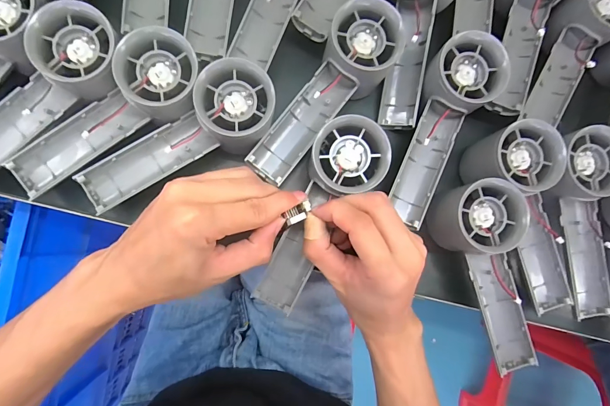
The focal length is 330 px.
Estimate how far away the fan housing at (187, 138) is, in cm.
26.2
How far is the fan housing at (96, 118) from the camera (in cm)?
24.6
